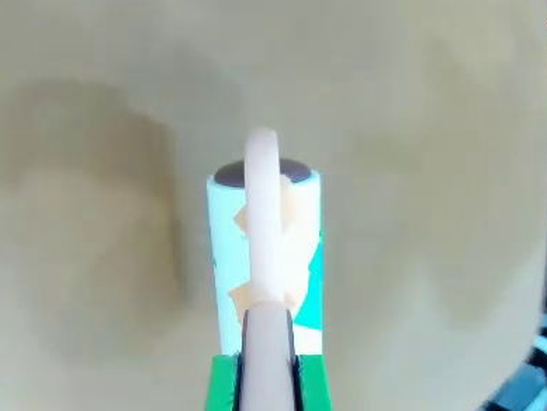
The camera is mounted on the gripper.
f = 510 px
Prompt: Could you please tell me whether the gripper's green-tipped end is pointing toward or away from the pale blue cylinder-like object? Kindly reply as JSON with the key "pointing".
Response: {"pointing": "toward"}

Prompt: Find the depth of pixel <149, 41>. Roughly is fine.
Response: 23 cm

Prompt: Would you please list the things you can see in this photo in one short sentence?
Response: I can see a pale blue and white cylinder-like object with a dark end, a pale rod in front of it, green gripper tips, and a beige surface.

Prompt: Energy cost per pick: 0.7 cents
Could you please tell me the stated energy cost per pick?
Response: 0.7 cents

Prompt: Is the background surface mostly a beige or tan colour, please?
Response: Yes, it is.

